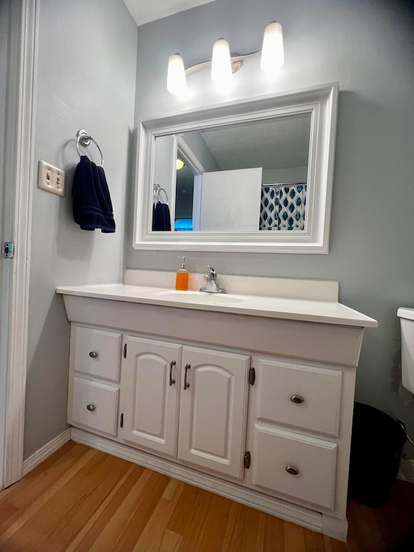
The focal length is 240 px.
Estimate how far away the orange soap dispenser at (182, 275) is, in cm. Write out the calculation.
Opposite edges: (183, 256), (182, 290)
Physical size ≈ 18.9 cm
Size in the image = √((183 − 182)² + (290 − 256)²) = 34 px
Distance from the camera = focal length × physical size / size in the image = 240 × 18.9 / 34 = 133.4 cm
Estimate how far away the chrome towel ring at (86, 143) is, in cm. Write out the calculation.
Opposite edges: (76, 134), (103, 166)
Physical size ≈ 20.2 cm
Size in the image = √((103 − 76)² + (166 − 134)²) = 42 px
Distance from the camera = focal length × physical size / size in the image = 240 × 20.2 / 42 = 115.4 cm
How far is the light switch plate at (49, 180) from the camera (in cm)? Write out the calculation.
Opposite edges: (39, 160), (63, 196)
Physical size ≈ 18.0 cm
Size in the image = √((63 − 39)² + (196 − 160)²) = 43 px
Distance from the camera = focal length × physical size / size in the image = 240 × 18.0 / 43 = 100.5 cm
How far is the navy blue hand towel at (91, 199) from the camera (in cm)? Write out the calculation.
Opposite edges: (82, 155), (94, 230)
Physical size ≈ 34.6 cm
Size in the image = √((94 − 82)² + (230 − 155)²) = 76 px
Distance from the camera = focal length × physical size / size in the image = 240 × 34.6 / 76 = 109.3 cm
